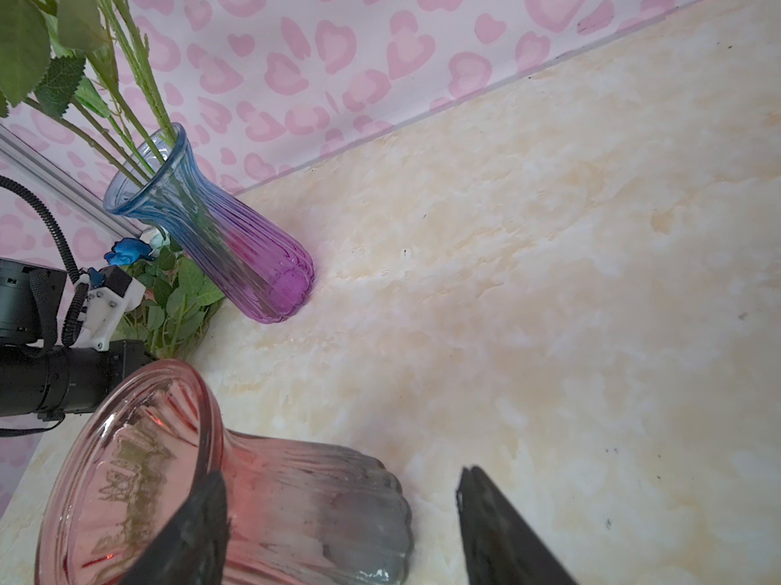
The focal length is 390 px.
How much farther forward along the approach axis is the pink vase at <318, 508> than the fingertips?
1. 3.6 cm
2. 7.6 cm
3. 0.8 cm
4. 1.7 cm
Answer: 2
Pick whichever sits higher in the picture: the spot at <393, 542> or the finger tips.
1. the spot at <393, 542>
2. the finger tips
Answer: 2
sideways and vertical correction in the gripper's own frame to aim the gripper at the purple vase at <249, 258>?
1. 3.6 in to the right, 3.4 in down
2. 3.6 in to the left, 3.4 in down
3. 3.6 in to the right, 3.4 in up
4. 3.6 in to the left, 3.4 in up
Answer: 2
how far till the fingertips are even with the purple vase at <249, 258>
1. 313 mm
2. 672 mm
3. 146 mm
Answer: 1
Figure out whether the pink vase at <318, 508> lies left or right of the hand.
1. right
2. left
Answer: 2
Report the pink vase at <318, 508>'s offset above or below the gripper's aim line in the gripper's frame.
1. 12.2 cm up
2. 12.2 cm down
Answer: 2
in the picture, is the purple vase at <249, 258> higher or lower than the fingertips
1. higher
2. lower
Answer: 1
